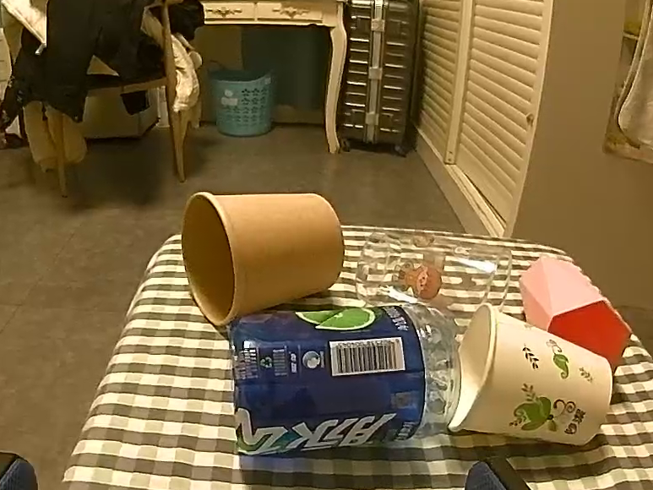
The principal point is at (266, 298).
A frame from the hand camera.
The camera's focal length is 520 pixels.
**Determine the vector, in inches, from the camera's origin to the blue bottle, with components along x right, y down, z forward.**
(1.2, 1.2, 9.0)

**Report x, y, z in inches for the brown paper cup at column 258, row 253, relative to the camera, with axes x right, y down, z forward.**
(0.2, -1.4, 12.3)

